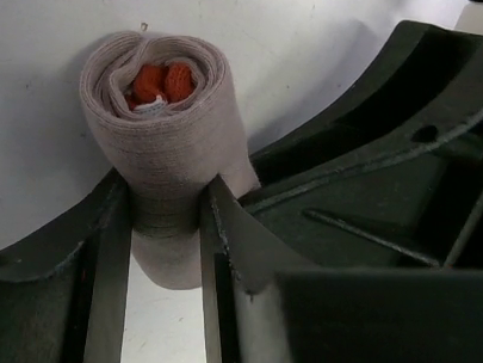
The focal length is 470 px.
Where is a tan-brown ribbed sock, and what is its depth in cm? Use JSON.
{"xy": [168, 153], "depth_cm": 12.6}
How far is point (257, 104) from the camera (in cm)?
19.8
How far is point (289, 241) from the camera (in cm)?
16.0
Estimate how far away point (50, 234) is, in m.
0.089
